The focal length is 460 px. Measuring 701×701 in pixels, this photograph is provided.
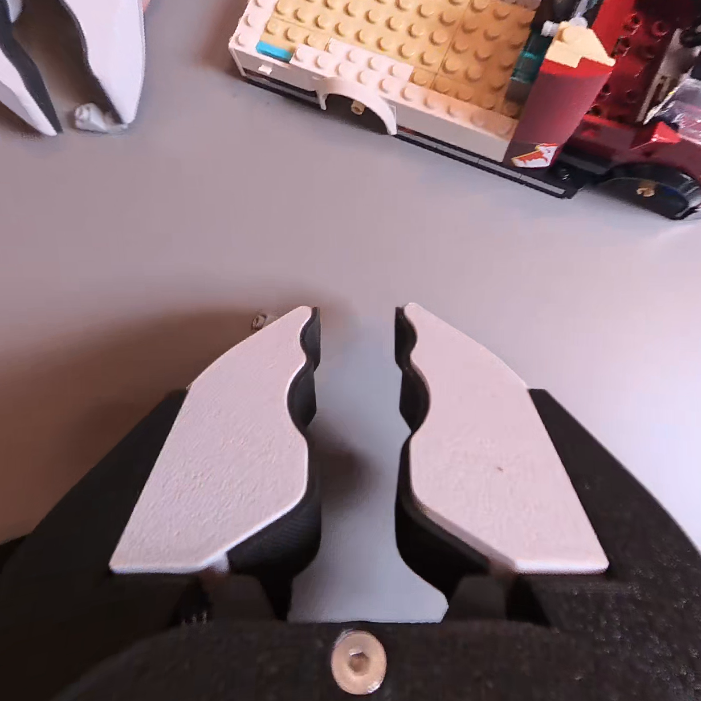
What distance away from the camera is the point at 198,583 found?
6.3cm

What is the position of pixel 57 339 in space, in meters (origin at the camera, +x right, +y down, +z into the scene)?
(-0.115, -0.005, 0.183)

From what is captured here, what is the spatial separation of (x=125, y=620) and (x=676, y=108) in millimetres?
161

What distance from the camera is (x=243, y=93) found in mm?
183

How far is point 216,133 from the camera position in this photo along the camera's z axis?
0.598 feet

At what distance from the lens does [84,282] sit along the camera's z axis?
0.183 meters

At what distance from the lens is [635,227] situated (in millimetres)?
160

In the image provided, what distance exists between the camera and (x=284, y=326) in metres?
0.116

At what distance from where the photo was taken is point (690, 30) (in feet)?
0.417

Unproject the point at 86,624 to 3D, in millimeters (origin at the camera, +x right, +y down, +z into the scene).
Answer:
(-32, 33, 58)

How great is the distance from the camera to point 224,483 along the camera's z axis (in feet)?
0.248

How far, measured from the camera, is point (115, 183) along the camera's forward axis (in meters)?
0.186

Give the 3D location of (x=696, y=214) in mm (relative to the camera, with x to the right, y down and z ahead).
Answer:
(118, -47, 153)
